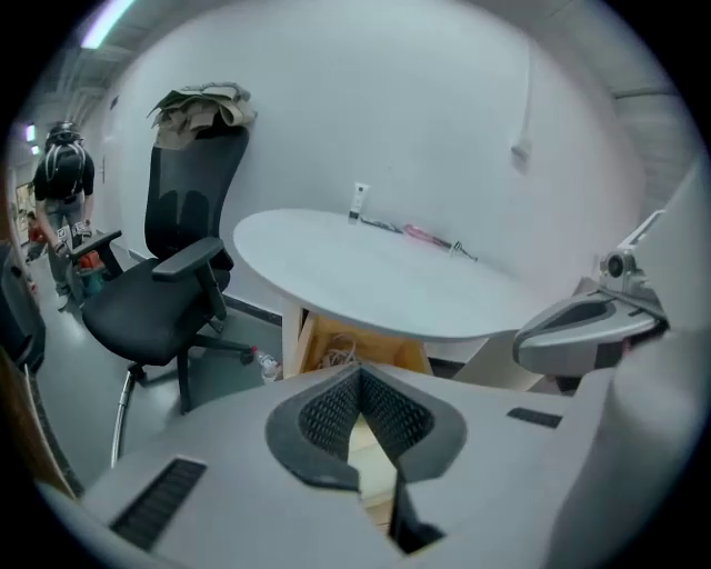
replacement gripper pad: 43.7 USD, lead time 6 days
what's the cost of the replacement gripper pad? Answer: 43.7 USD
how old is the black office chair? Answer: can't tell from the photo
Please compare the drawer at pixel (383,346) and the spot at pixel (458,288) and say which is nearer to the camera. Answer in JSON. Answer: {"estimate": "spot at pixel (458,288)"}
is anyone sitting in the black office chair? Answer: No, the chair is empty.
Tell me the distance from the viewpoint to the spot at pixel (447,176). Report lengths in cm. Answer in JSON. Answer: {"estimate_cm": 54.8}
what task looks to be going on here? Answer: maybe picking up small items from the white table
